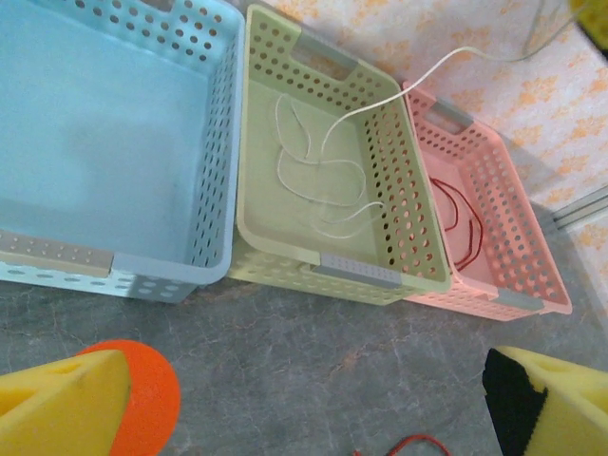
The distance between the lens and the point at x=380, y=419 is 0.331 metres.
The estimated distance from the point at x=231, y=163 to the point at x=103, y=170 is 0.116 metres.
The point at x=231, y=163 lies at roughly 0.269 metres from the camera.
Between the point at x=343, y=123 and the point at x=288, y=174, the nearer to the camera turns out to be the point at x=288, y=174.
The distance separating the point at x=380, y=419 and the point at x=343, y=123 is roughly 0.364 metres.
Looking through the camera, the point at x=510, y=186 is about 0.541 metres away.
